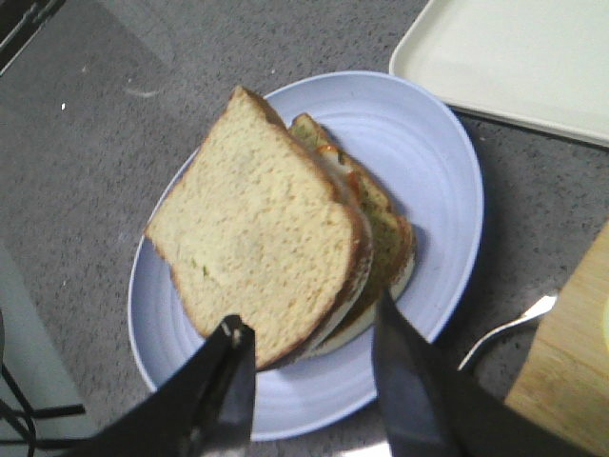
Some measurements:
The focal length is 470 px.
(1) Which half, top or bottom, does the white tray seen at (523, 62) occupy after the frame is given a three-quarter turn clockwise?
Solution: Top.
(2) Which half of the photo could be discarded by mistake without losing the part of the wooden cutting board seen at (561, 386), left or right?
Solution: Left.
